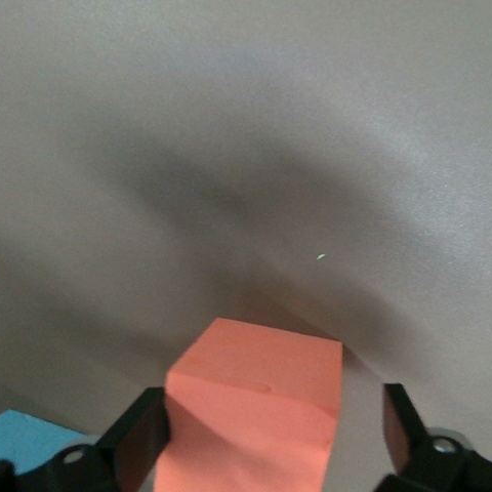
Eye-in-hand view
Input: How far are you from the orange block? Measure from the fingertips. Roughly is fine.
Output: Something like 3 centimetres.
